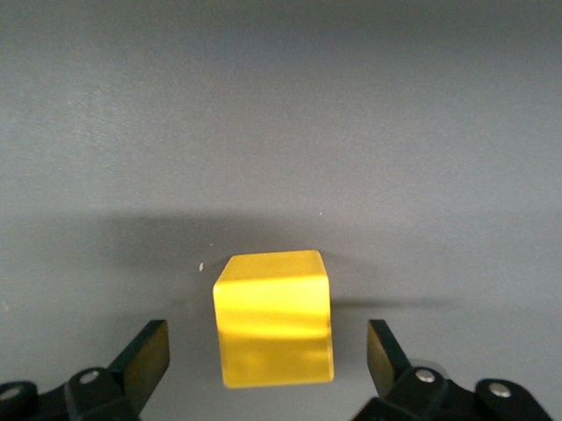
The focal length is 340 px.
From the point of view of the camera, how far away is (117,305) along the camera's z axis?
19.7 cm

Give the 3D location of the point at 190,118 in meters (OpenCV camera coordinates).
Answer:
(-0.050, -0.051, 0.185)

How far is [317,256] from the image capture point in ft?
0.586

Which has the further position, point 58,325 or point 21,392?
point 58,325

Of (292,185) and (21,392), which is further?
(292,185)

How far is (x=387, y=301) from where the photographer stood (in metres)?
0.196

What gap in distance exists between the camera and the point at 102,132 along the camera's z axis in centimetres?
18.6

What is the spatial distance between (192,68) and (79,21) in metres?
0.065

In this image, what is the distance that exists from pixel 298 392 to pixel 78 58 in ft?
0.744

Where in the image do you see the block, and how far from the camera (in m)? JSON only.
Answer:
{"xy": [274, 330], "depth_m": 0.145}

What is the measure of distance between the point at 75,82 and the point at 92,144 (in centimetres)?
3.4

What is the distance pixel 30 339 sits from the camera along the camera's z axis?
0.654 ft

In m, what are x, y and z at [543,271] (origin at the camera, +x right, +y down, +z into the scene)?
(0.150, 0.034, 0.194)

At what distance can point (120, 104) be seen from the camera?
0.184 metres

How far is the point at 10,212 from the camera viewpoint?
0.191 m

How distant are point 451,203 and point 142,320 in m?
0.190

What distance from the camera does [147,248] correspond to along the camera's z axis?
0.193m
